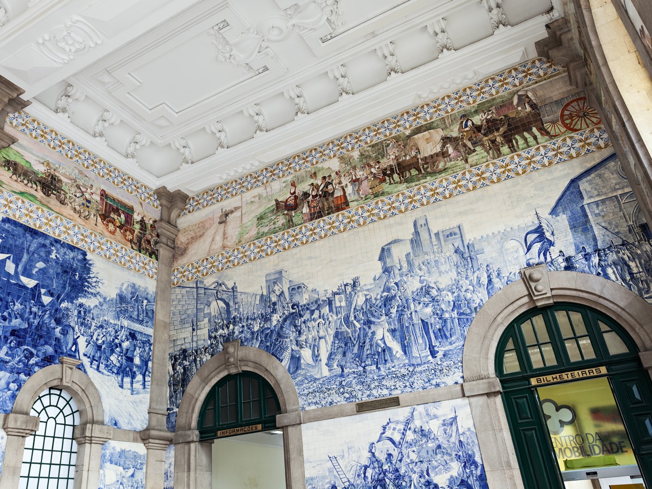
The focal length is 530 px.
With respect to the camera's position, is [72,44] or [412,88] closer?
[72,44]

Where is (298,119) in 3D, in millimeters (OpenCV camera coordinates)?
(-484, -2221, 9414)

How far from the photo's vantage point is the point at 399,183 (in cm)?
861

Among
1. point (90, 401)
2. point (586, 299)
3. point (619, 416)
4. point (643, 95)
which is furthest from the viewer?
point (619, 416)

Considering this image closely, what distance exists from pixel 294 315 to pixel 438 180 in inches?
125

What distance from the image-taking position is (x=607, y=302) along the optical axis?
21.6ft

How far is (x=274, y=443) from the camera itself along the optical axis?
14.2 meters

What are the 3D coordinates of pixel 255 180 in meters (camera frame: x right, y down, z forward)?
(-1.34, -1.23, 10.17)

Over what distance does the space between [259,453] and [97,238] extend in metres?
7.20

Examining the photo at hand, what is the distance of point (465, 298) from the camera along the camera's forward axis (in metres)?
7.45

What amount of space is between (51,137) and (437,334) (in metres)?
7.00

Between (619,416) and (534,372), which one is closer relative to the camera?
(534,372)

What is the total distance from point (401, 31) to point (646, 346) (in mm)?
5627

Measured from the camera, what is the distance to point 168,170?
34.7 feet

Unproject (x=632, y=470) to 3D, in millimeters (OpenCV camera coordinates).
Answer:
(5205, 3830, 8942)

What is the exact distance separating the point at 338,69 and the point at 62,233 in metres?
5.20

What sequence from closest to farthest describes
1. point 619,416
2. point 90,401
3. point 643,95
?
point 643,95
point 90,401
point 619,416

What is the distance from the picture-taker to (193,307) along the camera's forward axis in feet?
32.2

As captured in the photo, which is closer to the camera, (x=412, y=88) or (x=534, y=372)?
(x=534, y=372)

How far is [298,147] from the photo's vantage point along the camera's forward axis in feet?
31.9

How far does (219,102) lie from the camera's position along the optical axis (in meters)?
9.32

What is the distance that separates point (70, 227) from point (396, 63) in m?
5.96

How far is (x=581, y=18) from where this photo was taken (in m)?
6.19
